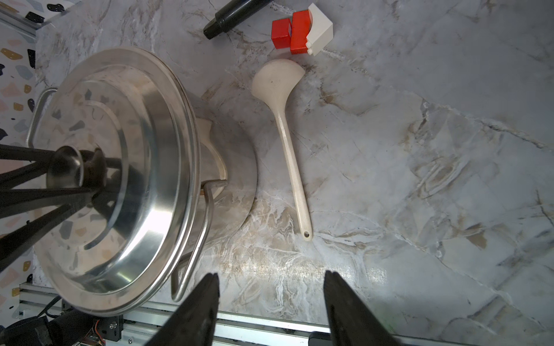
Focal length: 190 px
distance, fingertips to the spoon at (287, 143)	9.2 inches.
